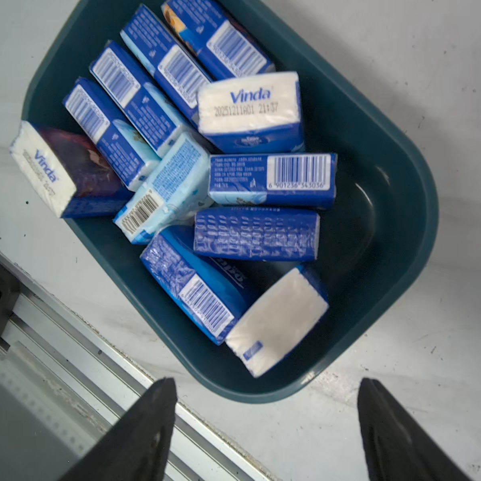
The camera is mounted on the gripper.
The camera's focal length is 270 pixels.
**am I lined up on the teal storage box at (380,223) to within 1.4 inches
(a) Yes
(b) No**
b

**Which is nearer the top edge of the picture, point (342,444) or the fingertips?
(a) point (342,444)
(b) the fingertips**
b

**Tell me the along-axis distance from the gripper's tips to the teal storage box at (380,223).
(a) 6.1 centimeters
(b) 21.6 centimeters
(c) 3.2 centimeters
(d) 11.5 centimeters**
d

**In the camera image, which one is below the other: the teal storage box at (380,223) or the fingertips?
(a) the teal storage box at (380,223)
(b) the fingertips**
b

